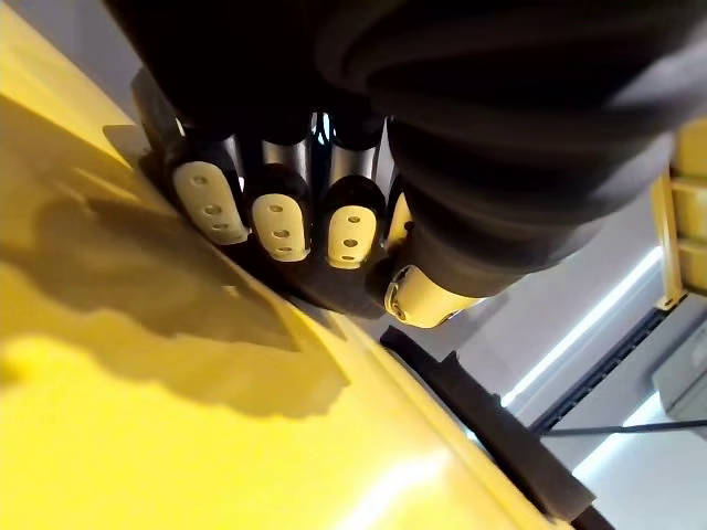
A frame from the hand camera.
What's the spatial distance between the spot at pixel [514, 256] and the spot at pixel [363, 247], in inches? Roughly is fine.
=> 2 inches
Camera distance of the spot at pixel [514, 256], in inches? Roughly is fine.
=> 3 inches
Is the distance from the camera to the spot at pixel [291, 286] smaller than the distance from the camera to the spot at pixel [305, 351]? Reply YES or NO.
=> NO
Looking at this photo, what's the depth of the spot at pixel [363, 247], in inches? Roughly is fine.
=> 5 inches
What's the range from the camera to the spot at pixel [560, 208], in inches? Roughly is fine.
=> 2 inches
